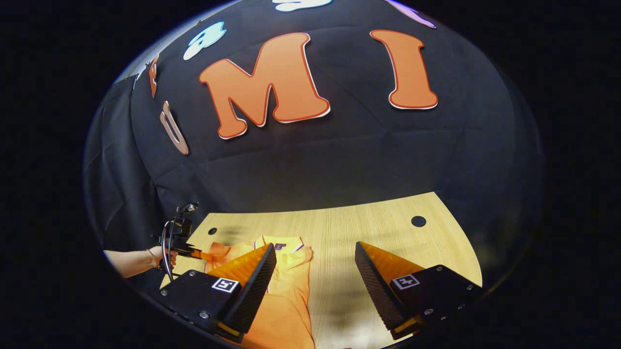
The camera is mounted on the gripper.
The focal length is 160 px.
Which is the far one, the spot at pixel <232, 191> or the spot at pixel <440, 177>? spot at pixel <232, 191>
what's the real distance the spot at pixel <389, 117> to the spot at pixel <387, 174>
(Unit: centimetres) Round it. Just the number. 21
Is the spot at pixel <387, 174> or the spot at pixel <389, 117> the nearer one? spot at pixel <389, 117>
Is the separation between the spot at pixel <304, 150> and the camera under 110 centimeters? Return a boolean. true
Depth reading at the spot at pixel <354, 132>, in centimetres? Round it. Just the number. 39
